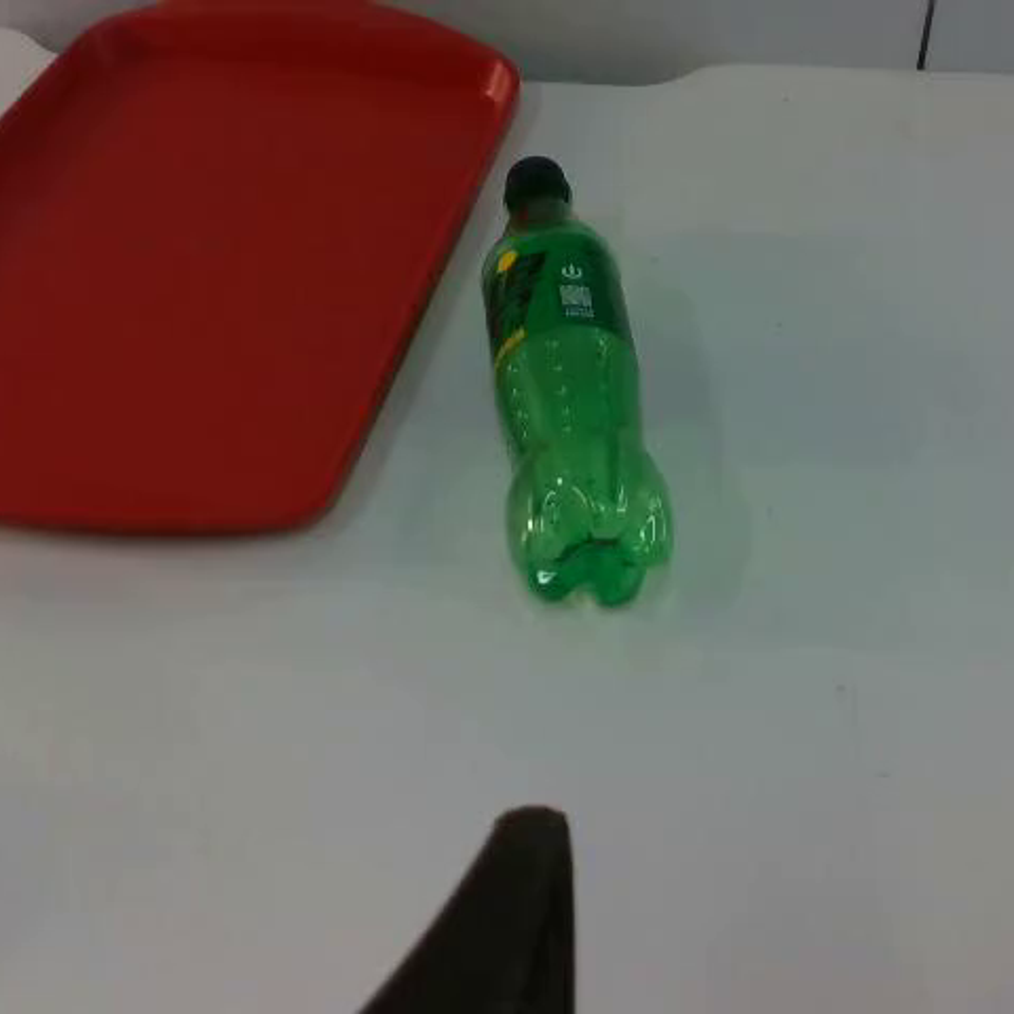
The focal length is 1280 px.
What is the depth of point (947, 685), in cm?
46.3
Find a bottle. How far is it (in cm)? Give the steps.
Location: (590, 516)
Endpoints: (497, 388), (636, 374)
Size in the image = √((636 − 497)² + (388 − 374)²) = 140 px
Physical size ≈ 5.5 cm
Distance from the camera = focal length × physical size / size in the image = 1280 × 5.5 / 140 = 50.3 cm
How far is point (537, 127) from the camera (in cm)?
69.6
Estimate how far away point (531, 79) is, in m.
0.751
